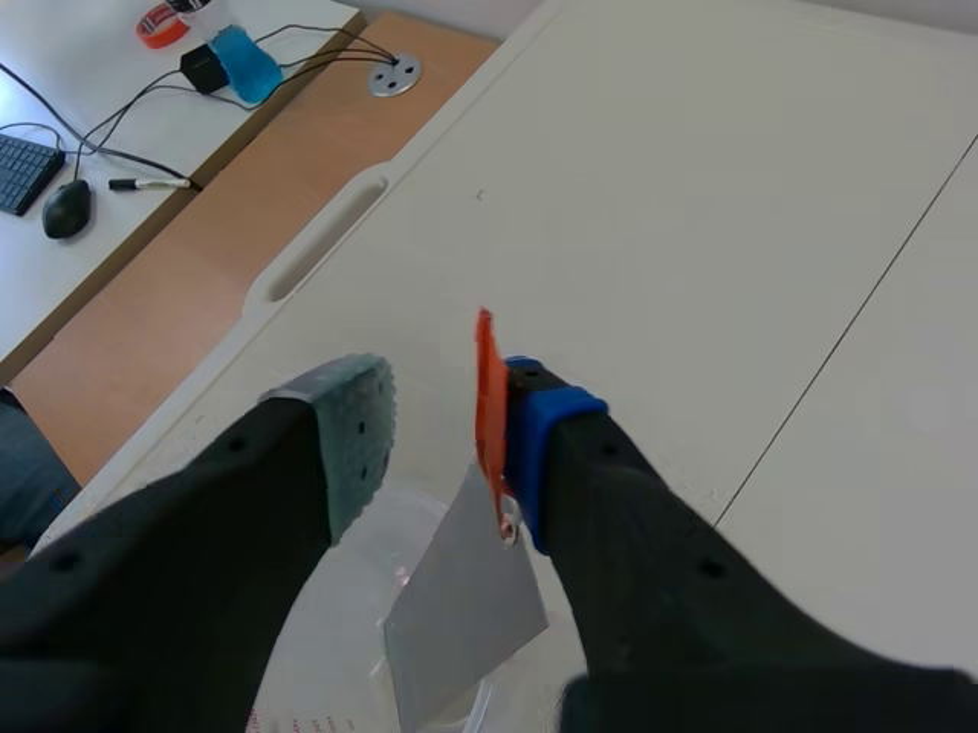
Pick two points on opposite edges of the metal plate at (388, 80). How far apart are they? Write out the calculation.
True span ≈ 7.4 cm
Edge pixels: (369, 90), (419, 63)
Span in the image = √((419 - 369)² + (90 - 63)²) = 57 px
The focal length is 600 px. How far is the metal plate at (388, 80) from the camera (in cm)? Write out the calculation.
Distance = focal length · true span / span in the image = 600 · 7.4 / 57 = 77.9 cm
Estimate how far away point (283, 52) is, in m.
0.85
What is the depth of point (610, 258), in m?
0.31
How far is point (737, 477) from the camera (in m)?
0.25
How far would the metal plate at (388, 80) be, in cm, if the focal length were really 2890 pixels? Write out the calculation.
Distance = focal length · true span / span in the image = 2890 · 7.4 / 57 = 375.2 cm
